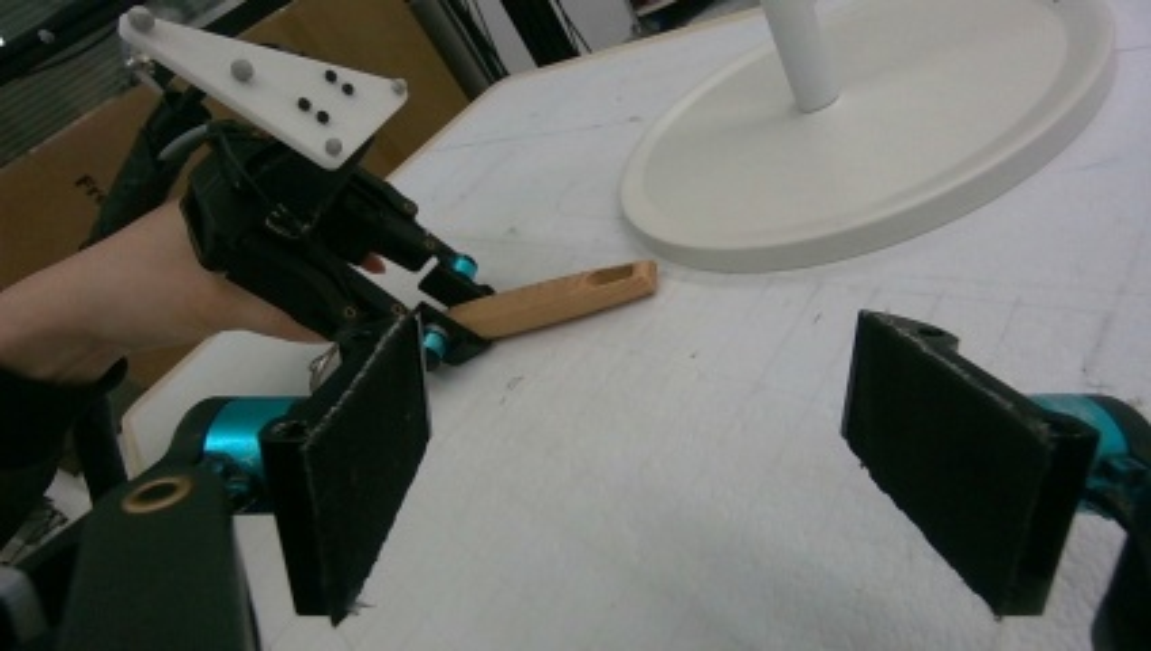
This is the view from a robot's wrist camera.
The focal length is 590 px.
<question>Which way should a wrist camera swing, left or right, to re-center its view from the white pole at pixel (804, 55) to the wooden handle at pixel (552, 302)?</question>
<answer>left</answer>
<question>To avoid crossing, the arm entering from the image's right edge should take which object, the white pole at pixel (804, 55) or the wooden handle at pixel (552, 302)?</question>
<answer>the white pole</answer>
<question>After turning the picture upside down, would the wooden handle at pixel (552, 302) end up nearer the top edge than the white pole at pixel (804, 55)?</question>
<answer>yes</answer>
